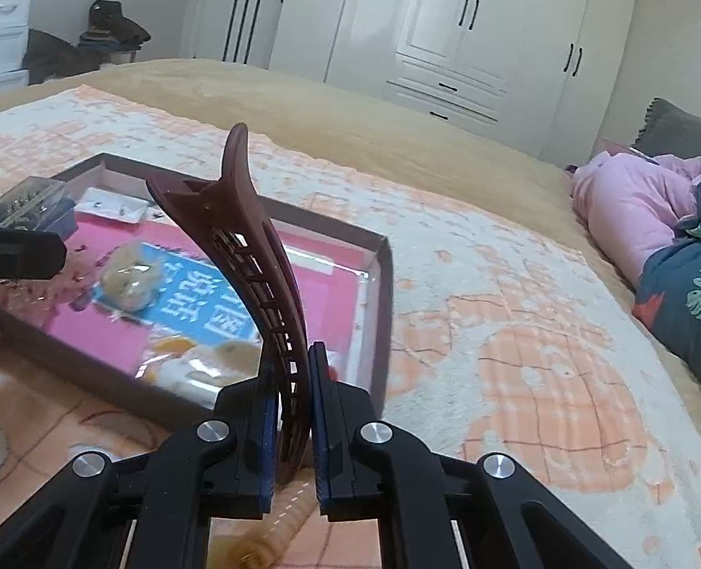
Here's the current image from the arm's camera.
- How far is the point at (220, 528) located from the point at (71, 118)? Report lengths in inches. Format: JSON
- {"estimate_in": 24.6}
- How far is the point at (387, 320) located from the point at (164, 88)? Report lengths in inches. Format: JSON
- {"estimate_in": 32.6}
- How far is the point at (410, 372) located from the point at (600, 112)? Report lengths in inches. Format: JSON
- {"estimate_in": 116.0}
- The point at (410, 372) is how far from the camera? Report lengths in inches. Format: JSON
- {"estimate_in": 10.9}
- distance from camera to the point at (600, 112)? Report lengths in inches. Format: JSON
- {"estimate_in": 89.1}
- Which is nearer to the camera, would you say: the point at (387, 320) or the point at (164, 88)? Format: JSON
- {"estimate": "point at (387, 320)"}
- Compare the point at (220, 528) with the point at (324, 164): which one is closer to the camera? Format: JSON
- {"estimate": "point at (220, 528)"}
